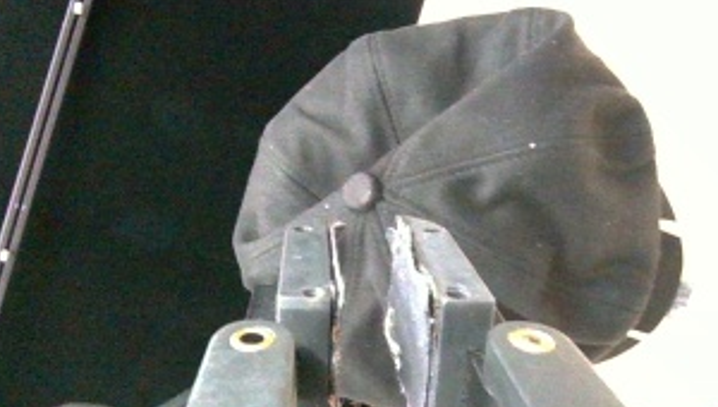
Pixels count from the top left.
Can you tell if the point at (695, 343) is closer to the camera than the point at (70, 39)?
Answer:
Yep.
The point at (661, 108) or the point at (53, 367): which one is farther away from the camera? Tell me briefly.
Answer:
It's the point at (53, 367).
Is the point at (623, 377) less than 17 cm from the camera?
Answer:
Nope.
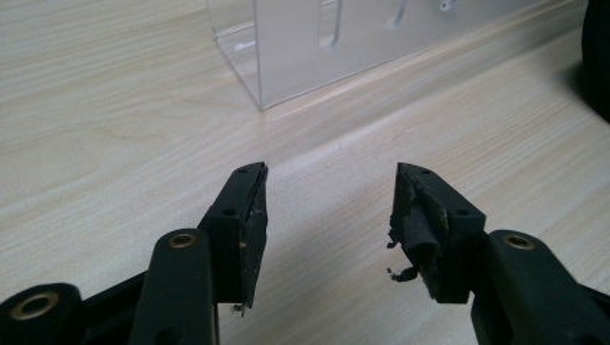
Can you tell if the point at (381, 17) is closer to the camera than the point at (161, 227)?
Answer:
Nope.
The point at (261, 85) or the point at (210, 230): which one is farther away from the camera? Tell me briefly.
Answer:
It's the point at (261, 85).
Is the point at (177, 33) less than 12 cm from the camera?
Answer:
Nope.
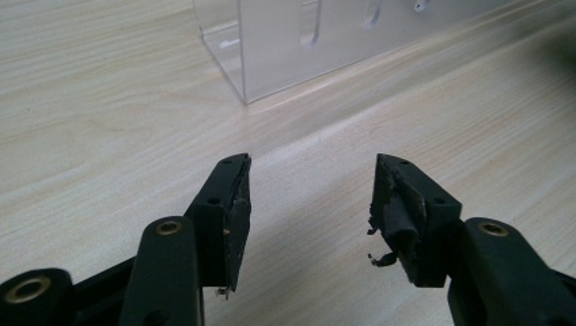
Can you tell if the point at (444, 275) is closer to the camera than the point at (415, 40)?
Answer:
Yep.
The point at (186, 128) or the point at (50, 235): which one is farther away from the camera? Tell me briefly.
Answer:
It's the point at (186, 128).
Is the point at (50, 216) less than 6 cm from the camera?
Answer:
Nope.
